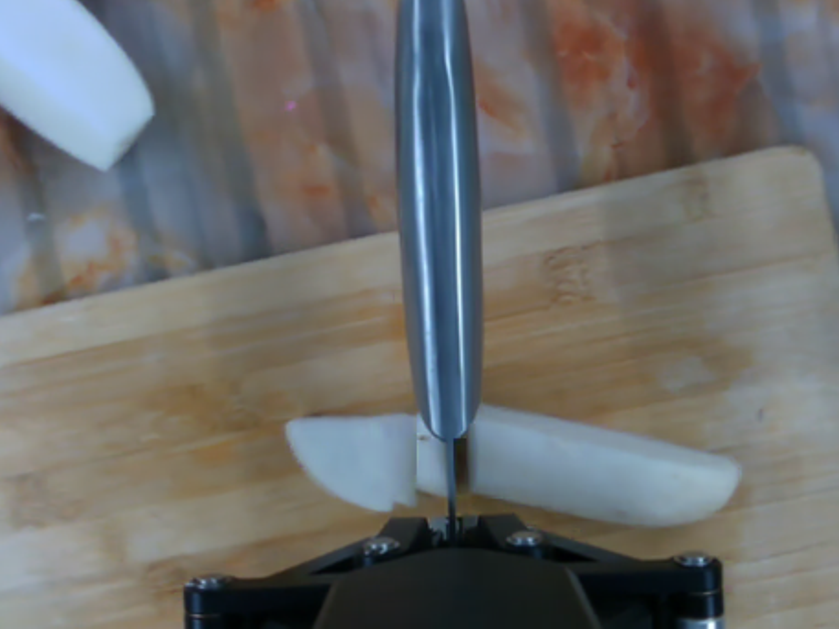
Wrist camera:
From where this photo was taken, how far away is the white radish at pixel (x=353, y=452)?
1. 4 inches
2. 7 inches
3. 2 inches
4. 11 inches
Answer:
4
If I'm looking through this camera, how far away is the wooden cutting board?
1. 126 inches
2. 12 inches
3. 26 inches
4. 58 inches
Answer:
2
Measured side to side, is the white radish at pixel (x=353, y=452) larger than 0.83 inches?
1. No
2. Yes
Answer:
2
